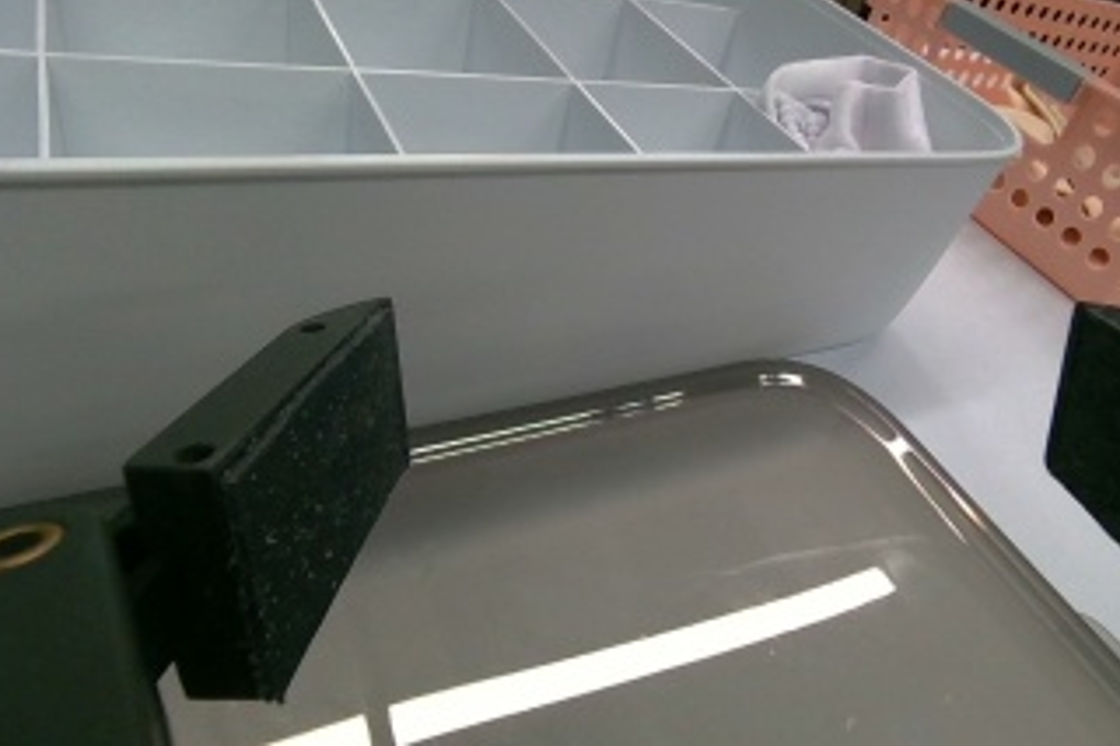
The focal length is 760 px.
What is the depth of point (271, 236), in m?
0.119
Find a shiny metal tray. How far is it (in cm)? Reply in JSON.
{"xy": [680, 562], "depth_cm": 17.0}
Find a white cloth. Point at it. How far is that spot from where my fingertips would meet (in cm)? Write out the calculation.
Where the fingertips would meet: at (715, 376), depth ≈ 11.4 cm
White cloth: at (845, 103), depth ≈ 24.9 cm
Ahead = object depth - fingertip depth = 24.9 - 11.4 = 13.5 cm
Right of the fingertips ≈ 5.4 cm
Down from the fingertips ≈ -8.0 cm
Distance = sqrt(ahead^2 + right^2 + down^2) = sqrt(13.5^2 + 5.4^2 + (-8.0)^2) = 16.6 cm
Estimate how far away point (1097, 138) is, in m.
0.312
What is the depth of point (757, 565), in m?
0.175
